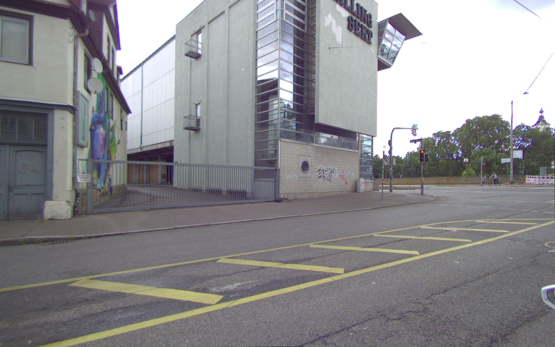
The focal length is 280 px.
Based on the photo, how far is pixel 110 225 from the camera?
8466 millimetres

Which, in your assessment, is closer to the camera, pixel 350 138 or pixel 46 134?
pixel 46 134

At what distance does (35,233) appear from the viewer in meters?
7.14

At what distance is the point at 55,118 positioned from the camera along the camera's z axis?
9374 millimetres

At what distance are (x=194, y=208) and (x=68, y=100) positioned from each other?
5.81 metres

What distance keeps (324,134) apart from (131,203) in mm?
13312

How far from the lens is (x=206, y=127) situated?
23.4m

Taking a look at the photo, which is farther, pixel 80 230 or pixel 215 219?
pixel 215 219

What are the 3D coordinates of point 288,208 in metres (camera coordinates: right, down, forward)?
(0.41, 1.44, 12.73)

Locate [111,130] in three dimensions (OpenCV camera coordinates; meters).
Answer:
(-10.47, -2.68, 17.74)

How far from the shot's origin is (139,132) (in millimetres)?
38288

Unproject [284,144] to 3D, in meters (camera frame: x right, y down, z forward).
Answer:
(0.32, -1.87, 17.97)

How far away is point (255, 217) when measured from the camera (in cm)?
1046

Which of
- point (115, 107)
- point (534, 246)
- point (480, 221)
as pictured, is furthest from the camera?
point (115, 107)

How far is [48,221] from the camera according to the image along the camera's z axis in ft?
28.2

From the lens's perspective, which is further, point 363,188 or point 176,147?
point 176,147

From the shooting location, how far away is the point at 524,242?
6.34m

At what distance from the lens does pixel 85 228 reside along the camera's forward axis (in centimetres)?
806

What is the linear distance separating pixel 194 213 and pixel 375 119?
1862cm

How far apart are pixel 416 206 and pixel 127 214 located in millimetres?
12274

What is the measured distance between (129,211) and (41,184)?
9.26 feet

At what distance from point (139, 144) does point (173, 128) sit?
13.8m

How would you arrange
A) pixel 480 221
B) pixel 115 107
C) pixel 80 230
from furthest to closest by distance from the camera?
pixel 115 107
pixel 480 221
pixel 80 230
